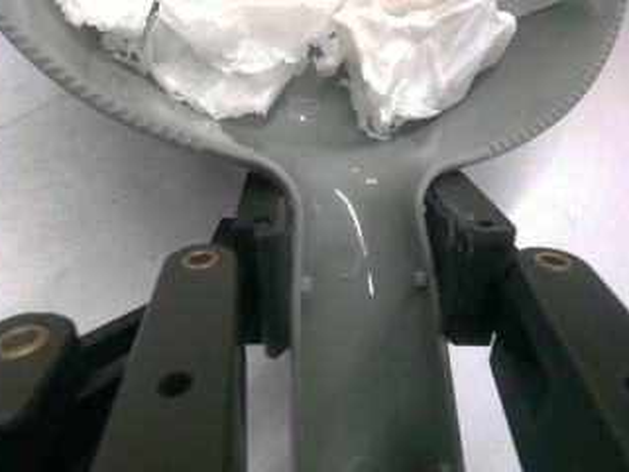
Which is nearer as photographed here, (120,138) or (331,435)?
(331,435)

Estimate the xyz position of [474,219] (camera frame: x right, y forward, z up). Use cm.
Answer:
(3.1, 8.1, 0.3)

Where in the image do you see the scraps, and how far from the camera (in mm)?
(301,50), 118 mm

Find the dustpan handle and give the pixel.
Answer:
(360, 295)

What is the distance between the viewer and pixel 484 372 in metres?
0.134

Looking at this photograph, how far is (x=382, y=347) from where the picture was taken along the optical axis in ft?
0.286

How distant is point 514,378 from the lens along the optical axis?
0.076 m

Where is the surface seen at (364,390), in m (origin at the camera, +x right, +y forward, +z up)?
(0.010, 0.084, -0.031)

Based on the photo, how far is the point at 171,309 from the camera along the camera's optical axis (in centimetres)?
6.5

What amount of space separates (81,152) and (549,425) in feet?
0.461

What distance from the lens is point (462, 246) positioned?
80 millimetres

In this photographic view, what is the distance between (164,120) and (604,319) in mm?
89

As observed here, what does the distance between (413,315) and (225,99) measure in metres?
0.074

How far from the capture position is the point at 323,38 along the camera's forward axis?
0.120 m

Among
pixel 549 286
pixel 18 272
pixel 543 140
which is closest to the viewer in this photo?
pixel 549 286

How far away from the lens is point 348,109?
123 mm

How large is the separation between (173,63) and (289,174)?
0.043 meters

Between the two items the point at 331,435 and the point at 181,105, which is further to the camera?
the point at 181,105

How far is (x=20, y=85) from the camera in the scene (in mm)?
138
